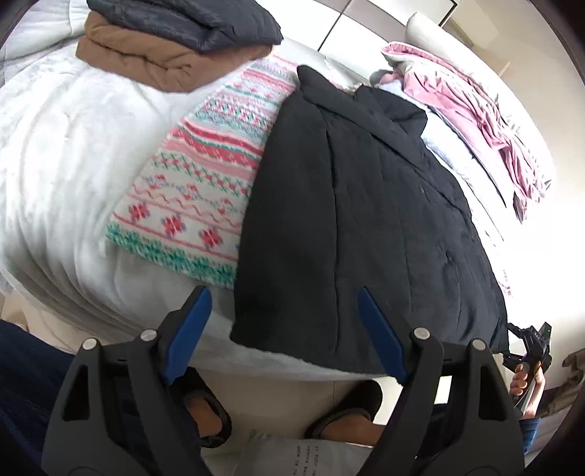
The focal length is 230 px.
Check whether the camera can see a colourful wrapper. No
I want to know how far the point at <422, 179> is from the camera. 42.0 centimeters
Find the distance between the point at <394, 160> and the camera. 37.6 centimeters
